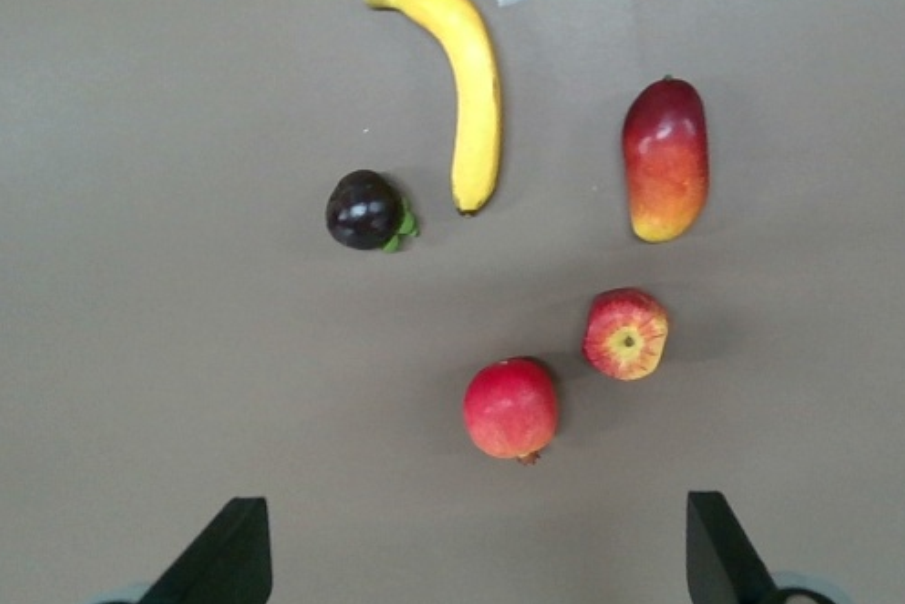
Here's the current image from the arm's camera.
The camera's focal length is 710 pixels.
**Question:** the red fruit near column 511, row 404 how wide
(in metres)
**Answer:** approximately 0.074 metres

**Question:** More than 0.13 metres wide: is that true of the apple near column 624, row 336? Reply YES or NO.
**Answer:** NO

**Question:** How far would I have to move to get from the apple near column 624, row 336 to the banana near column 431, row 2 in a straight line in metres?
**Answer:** approximately 0.288 metres

